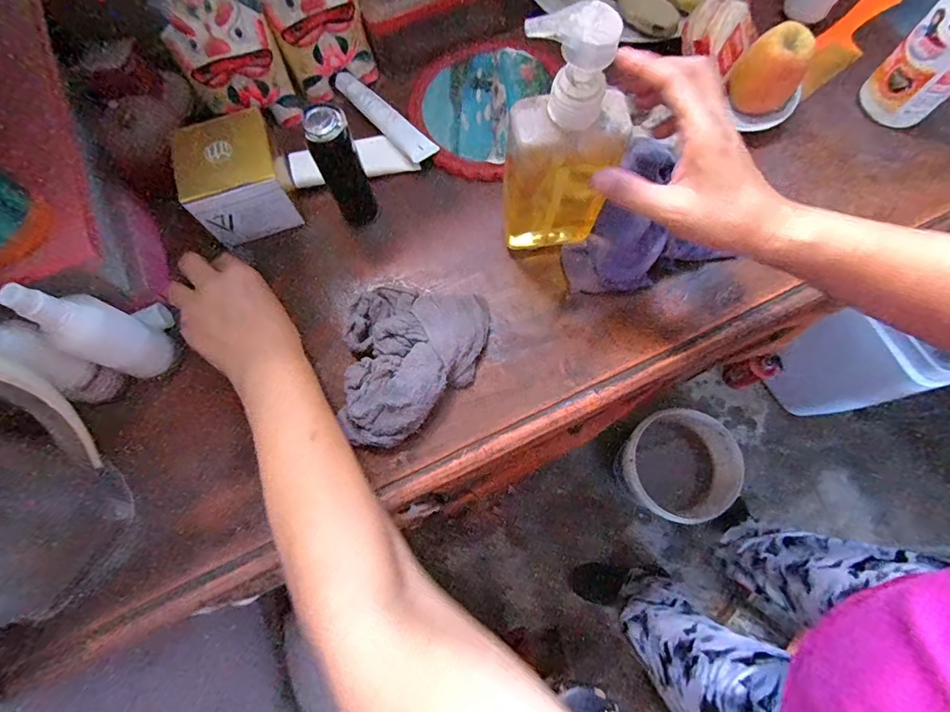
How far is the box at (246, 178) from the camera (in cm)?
44.6
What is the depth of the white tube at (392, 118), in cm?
50.9
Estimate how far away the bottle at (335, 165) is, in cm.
43.1
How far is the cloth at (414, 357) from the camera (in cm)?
42.2
